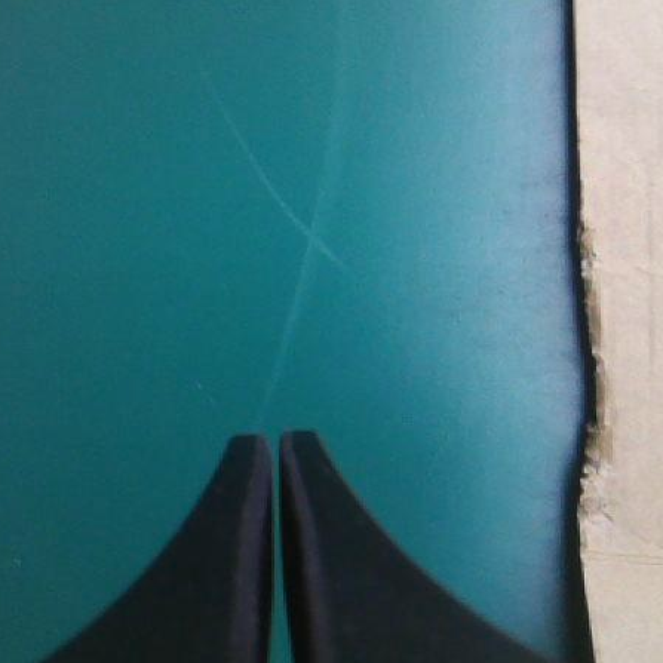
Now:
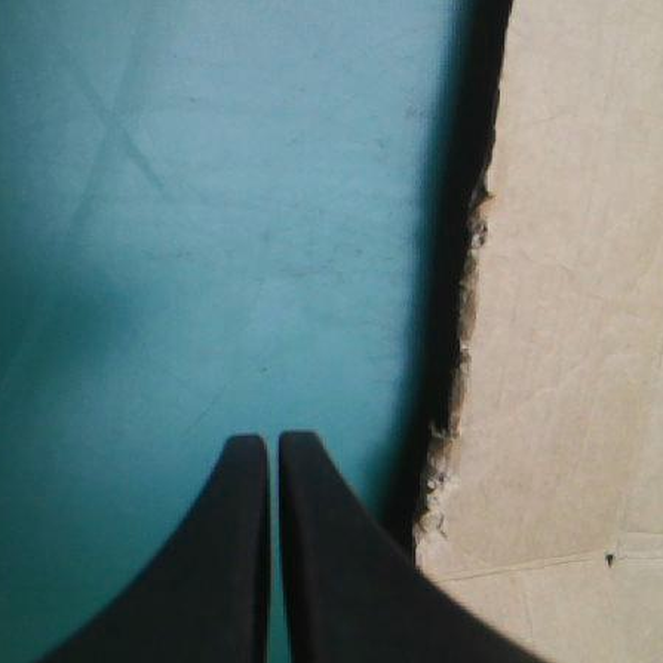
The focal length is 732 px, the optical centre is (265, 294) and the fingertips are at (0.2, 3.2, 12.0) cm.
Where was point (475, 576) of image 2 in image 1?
[653, 562]
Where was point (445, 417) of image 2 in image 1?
[594, 414]
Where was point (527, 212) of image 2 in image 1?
[637, 237]
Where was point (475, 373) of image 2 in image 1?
[612, 373]
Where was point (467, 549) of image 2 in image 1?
[640, 534]
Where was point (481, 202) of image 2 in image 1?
[583, 234]
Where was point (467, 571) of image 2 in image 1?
[643, 556]
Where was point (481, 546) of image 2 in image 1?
[656, 533]
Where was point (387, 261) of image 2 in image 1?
[528, 297]
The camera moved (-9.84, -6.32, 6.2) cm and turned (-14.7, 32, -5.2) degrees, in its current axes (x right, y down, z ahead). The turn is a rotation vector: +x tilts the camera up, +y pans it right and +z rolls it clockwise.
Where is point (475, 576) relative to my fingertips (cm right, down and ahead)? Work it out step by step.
Same point in image 1: (653, 562)
Lens distortion: small
Without the rotation = (653, 562) rotated by (14.7, -32, 5.2) degrees = (190, 354)
Parallax in x = 190 - 475 = -285 px
Pixels from centre = 190 - 265 = -75 px
Depth = (focal length * move right - pixels from centre * move ahead) / parallax = (732 * (-9.84) - (-75) * 6.2) / (-285) = (-7202.88 - (-465)) / (-285) = -6737.88 / (-285) = 23.6 cm
Right of the camera = (x - centre x) * depth / focal length = (475 - 265) * 23.6 / 732 = 6.8 cm
Down from the camera = (y - centre y) * depth / focal length = (576 - 294) * 23.6 / 732 = 9.1 cm
Offset = (right, down, depth) - fingertips = (6.8, 9.1, 23.6) - (0.2, 3.2, 12.0) = (6.6, 5.9, 11.6) cm
Would closing now pinch that exact spot? no
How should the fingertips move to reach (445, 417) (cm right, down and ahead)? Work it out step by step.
Same point in image 1: (594, 414)
Lens distortion: small
Without the rotation = (594, 414) rotated by (14.7, -32, 5.2) degrees = (159, 227)
Parallax in x = 159 - 445 = -286 px
Pixels from centre = 159 - 265 = -106 px
Depth = (focal length * move right - pixels from centre * move ahead) / parallax = (732 * (-9.84) - (-106) * 6.2) / (-286) = (-7202.88 - (-657.2)) / (-286) = -6545.68 / (-286) = 22.9 cm
Right of the camera = (x - centre x) * depth / focal length = (445 - 265) * 22.9 / 732 = 5.6 cm
Down from the camera = (y - centre y) * depth / focal length = (417 - 294) * 22.9 / 732 = 3.8 cm
Offset = (right, down, depth) - fingertips = (5.6, 3.8, 22.9) - (0.2, 3.2, 12.0) = (5.4, 0.6, 10.9) cm
Would closing now pinch that exact spot? no
